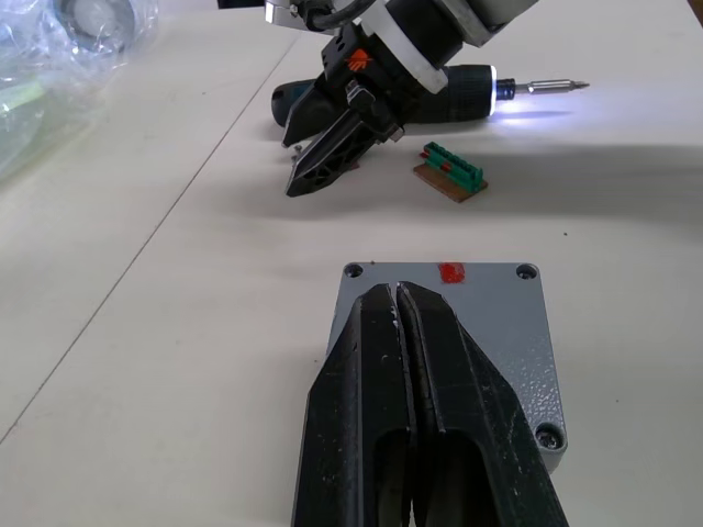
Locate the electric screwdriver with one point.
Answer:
(439, 93)

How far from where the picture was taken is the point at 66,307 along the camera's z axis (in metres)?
0.25

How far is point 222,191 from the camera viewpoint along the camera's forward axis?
0.30 meters

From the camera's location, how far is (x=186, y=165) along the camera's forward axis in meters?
0.33

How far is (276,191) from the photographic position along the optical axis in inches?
11.62

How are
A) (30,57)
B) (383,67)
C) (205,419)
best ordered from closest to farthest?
1. (205,419)
2. (383,67)
3. (30,57)

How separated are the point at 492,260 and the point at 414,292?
16.9cm

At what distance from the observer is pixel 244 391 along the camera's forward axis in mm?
199

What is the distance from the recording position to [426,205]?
272 millimetres

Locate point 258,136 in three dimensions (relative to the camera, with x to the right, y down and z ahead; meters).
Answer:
(-0.078, -0.103, 0.347)

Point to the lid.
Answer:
[461,320]

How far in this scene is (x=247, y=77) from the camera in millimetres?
416

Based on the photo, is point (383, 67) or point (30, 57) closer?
point (383, 67)

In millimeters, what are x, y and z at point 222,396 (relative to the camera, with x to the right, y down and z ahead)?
(-62, 63, 199)

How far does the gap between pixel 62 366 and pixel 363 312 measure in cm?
22.1

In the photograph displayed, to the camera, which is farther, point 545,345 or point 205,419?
point 205,419

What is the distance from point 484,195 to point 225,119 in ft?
0.77

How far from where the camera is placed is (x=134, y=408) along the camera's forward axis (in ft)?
0.66

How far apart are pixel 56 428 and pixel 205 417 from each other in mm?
75
